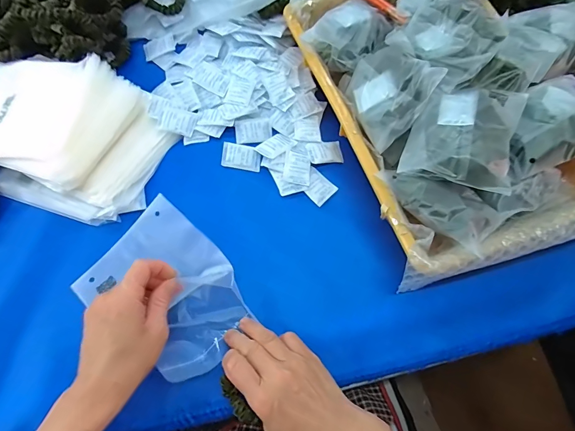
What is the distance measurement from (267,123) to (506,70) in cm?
27.7

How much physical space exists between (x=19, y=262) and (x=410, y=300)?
43.4 centimetres

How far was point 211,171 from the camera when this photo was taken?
40.3cm

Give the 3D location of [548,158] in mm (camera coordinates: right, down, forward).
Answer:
(268, -58, 342)

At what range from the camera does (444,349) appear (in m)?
0.336

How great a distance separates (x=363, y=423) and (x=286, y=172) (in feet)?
0.871

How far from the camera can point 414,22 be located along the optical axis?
0.390m

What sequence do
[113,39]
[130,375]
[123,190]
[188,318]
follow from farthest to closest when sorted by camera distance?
1. [113,39]
2. [123,190]
3. [188,318]
4. [130,375]

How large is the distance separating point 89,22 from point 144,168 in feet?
0.651

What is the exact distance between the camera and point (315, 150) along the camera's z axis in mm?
421

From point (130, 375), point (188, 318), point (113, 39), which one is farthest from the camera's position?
point (113, 39)

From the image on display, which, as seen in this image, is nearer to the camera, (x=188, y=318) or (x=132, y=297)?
(x=132, y=297)

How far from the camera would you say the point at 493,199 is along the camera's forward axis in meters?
0.365

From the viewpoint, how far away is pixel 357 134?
1.252 feet

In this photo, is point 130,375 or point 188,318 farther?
point 188,318

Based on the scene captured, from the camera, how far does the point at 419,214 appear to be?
33.5 centimetres

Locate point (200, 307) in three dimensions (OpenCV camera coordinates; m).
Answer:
(-0.091, 0.097, 0.351)

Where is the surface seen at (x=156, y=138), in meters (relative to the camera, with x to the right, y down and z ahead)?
(-0.163, -0.096, 0.420)

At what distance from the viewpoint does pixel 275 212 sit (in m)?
0.390

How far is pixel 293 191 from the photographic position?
15.86 inches

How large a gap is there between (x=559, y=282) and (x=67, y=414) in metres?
0.480

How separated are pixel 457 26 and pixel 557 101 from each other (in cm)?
13.1
